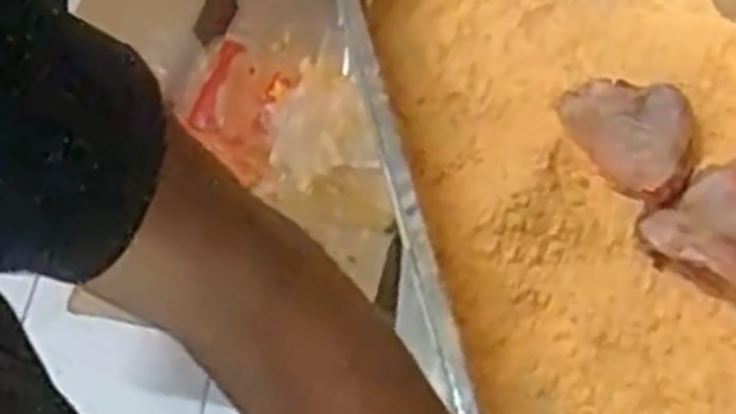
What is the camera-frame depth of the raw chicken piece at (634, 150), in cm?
70.6
